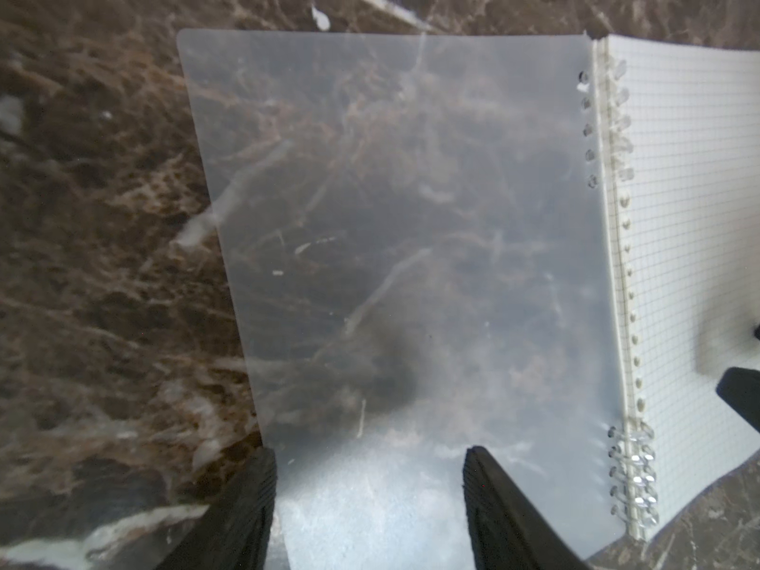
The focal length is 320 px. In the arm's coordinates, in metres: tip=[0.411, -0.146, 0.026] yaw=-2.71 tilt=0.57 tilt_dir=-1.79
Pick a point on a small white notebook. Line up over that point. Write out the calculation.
Small white notebook: at (689, 175)
Going straight down, the gripper lands at: (354, 442)
Gap right in the picture ≈ 0.177 m
Gap up in the picture ≈ 0.099 m
Picture right, in the arm's axes = (cos(yaw), sin(yaw)) = (cos(-2.71), sin(-2.71)) = (-0.908, -0.418)
Picture up, in the arm's axes = (-sin(yaw), cos(yaw)) = (0.418, -0.908)
Move = gap right * picture right + gap up * picture up = 0.177 * (-0.908, -0.418) + 0.099 * (0.418, -0.908) = (-0.119, -0.164) m
Goal = tip + move = (0.411, -0.146) + (-0.119, -0.164) = (0.292, -0.310) m
Length of the move = sqrt((-0.119)^2 + (-0.164)^2) = 0.203 m
Lined up already (within 0.02 m)? 0.203 >= 0.02, so no
